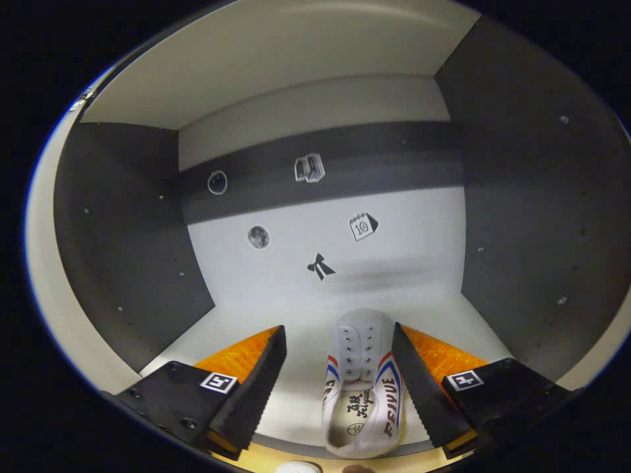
The distance separating the cabinet shelf at 285,315 and the spot at 430,242 is roughly 11 inches.
The distance separating the spot at 278,331 and the spot at 222,210 is roughly 11 inches.
The distance separating the spot at 277,233 and the spot at 291,373 is roughly 9 inches.
The distance separating the spot at 244,95 and the spot at 260,112 is roughly 2 inches.
